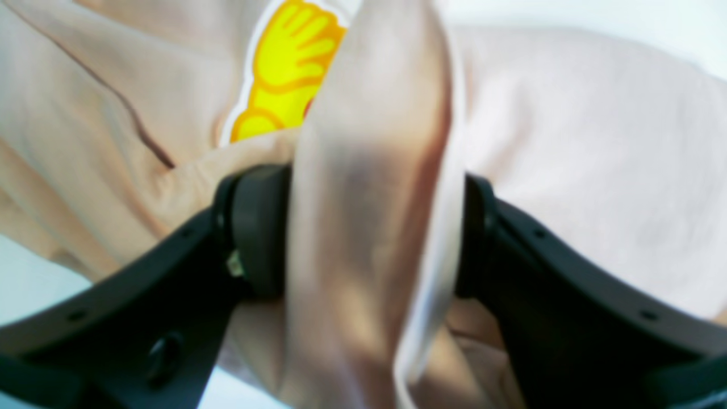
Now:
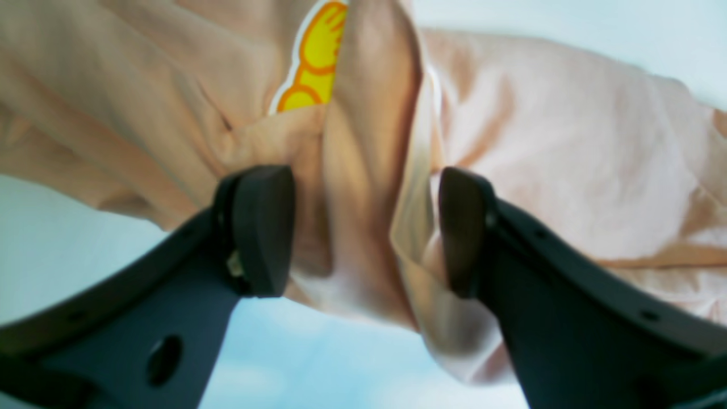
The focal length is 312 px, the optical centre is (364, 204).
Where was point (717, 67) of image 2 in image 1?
out of view
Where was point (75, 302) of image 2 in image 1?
on the gripper
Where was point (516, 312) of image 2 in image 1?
on the gripper
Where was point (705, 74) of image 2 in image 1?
out of view
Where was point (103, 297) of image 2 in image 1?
on the gripper
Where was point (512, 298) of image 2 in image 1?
on the gripper
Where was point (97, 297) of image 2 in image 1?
on the gripper
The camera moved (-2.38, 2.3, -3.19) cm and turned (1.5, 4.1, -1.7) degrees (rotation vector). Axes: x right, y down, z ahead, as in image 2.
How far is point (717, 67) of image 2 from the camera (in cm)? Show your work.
In image 1: out of view, so can't triangulate
Estimated depth: about 17.4 cm
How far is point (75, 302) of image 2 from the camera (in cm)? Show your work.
In image 1: it moves with the camera, so can't triangulate
Estimated depth: about 5.4 cm
